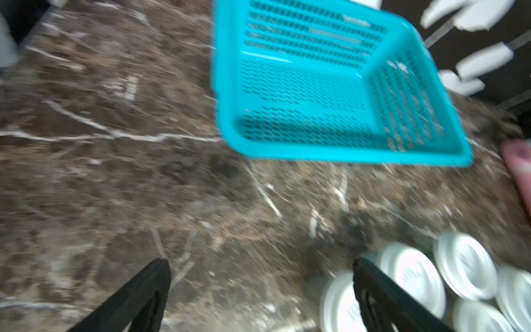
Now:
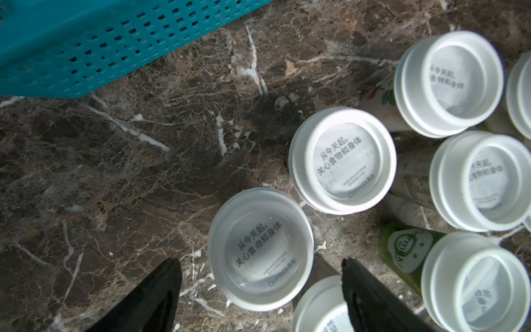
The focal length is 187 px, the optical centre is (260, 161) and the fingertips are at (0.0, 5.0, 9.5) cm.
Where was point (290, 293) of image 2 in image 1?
out of view
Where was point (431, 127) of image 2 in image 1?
[458, 287]
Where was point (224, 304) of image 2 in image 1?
out of view
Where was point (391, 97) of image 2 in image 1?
[431, 255]
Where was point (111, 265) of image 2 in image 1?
[207, 283]
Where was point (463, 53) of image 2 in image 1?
[473, 251]
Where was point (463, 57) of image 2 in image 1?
[472, 253]
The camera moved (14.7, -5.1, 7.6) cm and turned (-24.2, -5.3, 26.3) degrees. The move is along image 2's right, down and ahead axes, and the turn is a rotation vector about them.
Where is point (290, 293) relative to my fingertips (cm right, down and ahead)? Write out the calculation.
Same point in image 1: out of view, so can't triangulate
Depth by eye ~ 11.3 cm
Right of the camera ~ 1.8 cm
Down from the camera ~ 7.5 cm
From the fingertips = (right, down, depth) - fingertips = (1.8, 7.5, 11.3) - (0.0, 5.0, 9.5) = (1.8, 2.5, 1.8) cm
Between the fingers? no
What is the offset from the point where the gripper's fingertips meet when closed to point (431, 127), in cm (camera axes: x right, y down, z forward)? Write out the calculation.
Same point in image 1: (458, 287)
Lens distortion: small
Corrected for the turn = (458, 287) rotated by (24.2, 5.3, -26.3) degrees = (499, 103)
Parallax in x = 499 - 431 = 68 px
Pixels from centre = 499 - 260 = 239 px
Depth = (focal length * move right - pixels from centre * move ahead) / parallax = (187 * 14.7 - 239 * 7.6) / 68 = (2748.9 - 1816.4) / 68 = 932.5 / 68 = 13.7 cm
Right of the camera ~ 12.6 cm
Down from the camera ~ -2.3 cm
From the fingertips = (right, down, depth) - fingertips = (12.6, -2.3, 13.7) - (0.0, 5.0, 9.5) = (12.6, -7.3, 4.2) cm
Between the fingers? no
